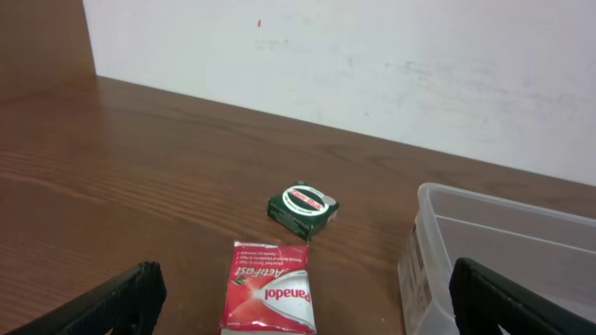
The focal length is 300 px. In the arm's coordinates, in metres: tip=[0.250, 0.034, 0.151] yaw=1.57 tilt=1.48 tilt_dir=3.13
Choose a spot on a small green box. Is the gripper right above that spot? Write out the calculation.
Small green box: pixel (301, 208)
Where the gripper would land: below the picture
Error right in the picture: about 0.025 m
Error up in the picture: about 0.205 m
Picture right, in the arm's axes = (cos(yaw), sin(yaw)) = (cos(1.57), sin(1.57)) = (0.001, 1.000)
Picture up, in the arm's axes = (-sin(yaw), cos(yaw)) = (-1.000, 0.001)
Move = error right * picture right + error up * picture up = 0.025 * (0.001, 1.000) + 0.205 * (-1.000, 0.001) = (-0.205, 0.025) m
Target = tip + move = (0.250, 0.034) + (-0.205, 0.025) = (0.045, 0.059) m
Length of the move = sqrt((-0.205)^2 + 0.025^2) = 0.207 m
Lined up (within 0.02 m)? 0.207 >= 0.02, so no
